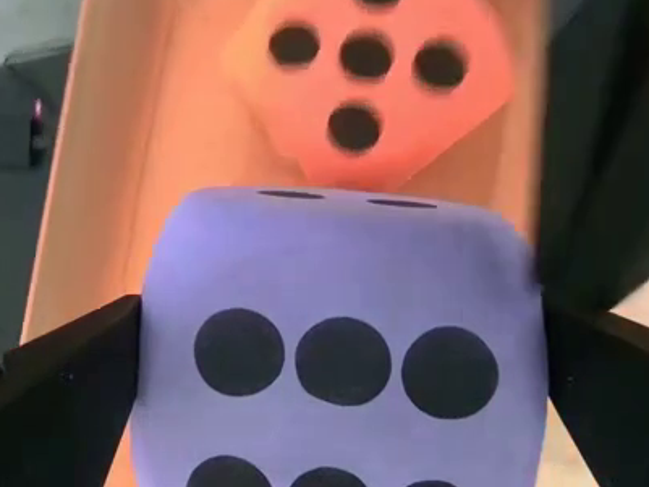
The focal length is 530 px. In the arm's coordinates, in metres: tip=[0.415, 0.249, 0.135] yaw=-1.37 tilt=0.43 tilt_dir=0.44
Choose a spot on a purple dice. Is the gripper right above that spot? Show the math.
Purple dice: at (343, 372)
Spot straight below the gripper: (334, 308)
Offset right in the image ~ 0.002 m
Offset up in the image ~ -0.009 m
Image right, in the arm's axes = (cos(yaw), sin(yaw)) = (cos(-1.37), sin(-1.37)) = (0.199, -0.980)
Image up, in the arm's axes = (-sin(yaw), cos(yaw)) = (0.980, 0.199)
Move = offset right * image right + offset up * image up = 0.002 * (0.199, -0.980) + (-0.009) * (0.980, 0.199) = (-0.008, -0.004) m
New position = tip + move = (0.415, 0.249) + (-0.008, -0.004) = (0.407, 0.245) m
Length of the move = sqrt((-0.008)**2 + (-0.004)**2) = 0.009 m
Lined up (within 0.02 m)? 0.009 < 0.02, so yes
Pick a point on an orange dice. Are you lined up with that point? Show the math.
Orange dice: at (369, 60)
Spot straight below the gripper: (334, 308)
Offset right in the image ~ 0.010 m
Offset up in the image ~ 0.070 m
Image right, in the arm's axes = (cos(yaw), sin(yaw)) = (cos(-1.37), sin(-1.37)) = (0.199, -0.980)
Image up, in the arm's axes = (-sin(yaw), cos(yaw)) = (0.980, 0.199)
Move = offset right * image right + offset up * image up = 0.010 * (0.199, -0.980) + 0.070 * (0.980, 0.199) = (0.071, 0.004) m
New position = tip + move = (0.415, 0.249) + (0.071, 0.004) = (0.486, 0.253) m
Length of the move = sqrt(0.071**2 + 0.004**2) = 0.071 m
Lined up (within 0.02 m)? 0.071 >= 0.02, so no
